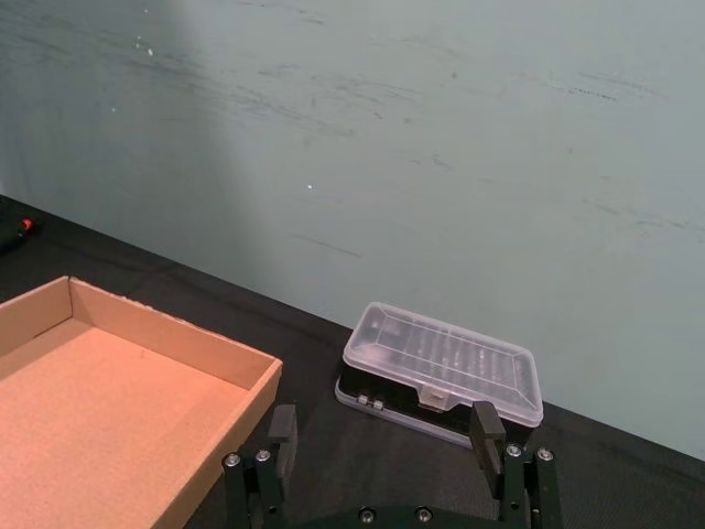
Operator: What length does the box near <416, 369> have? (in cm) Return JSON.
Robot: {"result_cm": 15.5}
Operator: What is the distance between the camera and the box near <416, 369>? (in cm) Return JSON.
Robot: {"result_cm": 34.2}
